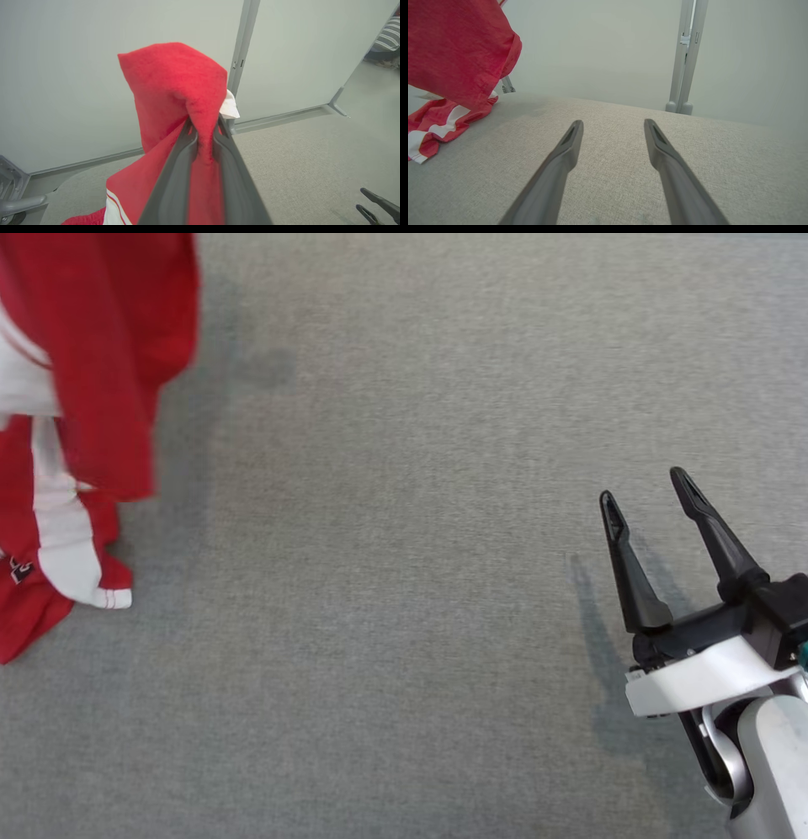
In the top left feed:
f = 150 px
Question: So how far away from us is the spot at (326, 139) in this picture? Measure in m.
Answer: 0.506 m

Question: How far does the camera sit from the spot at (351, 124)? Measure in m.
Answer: 0.576 m

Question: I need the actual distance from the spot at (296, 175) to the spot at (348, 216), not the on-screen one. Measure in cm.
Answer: 14.0 cm

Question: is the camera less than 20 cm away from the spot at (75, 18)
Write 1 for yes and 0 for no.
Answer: 0

